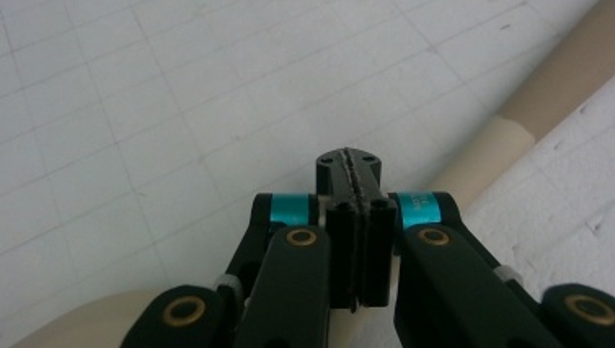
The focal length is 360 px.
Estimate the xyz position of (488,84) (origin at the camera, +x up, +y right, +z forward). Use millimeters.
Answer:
(33, 67, 129)

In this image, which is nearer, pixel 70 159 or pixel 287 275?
pixel 287 275

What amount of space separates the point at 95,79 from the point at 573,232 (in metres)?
0.172

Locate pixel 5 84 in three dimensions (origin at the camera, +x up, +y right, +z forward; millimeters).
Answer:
(34, -113, 132)

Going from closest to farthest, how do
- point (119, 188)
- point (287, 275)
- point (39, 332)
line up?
1. point (287, 275)
2. point (39, 332)
3. point (119, 188)

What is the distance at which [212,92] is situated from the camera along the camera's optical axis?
129mm

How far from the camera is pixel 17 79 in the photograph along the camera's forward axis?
0.133 meters

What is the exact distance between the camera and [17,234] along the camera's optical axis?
0.111 m

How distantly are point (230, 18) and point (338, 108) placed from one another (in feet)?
0.197

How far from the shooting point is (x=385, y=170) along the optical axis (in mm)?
117

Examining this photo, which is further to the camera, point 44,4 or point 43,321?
point 44,4

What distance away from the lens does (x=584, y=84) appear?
0.397 feet

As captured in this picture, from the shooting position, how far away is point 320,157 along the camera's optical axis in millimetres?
93

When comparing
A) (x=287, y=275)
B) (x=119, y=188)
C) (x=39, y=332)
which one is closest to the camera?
(x=287, y=275)

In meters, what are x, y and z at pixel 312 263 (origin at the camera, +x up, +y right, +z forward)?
(-0.015, 0.001, 0.060)

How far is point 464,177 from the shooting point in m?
0.105

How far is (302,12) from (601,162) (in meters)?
0.121

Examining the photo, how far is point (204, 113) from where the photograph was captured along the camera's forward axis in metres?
0.126

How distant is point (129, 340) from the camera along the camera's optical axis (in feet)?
0.162

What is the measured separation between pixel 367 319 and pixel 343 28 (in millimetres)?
107

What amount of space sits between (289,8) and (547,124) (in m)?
0.105

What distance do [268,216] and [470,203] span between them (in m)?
0.066
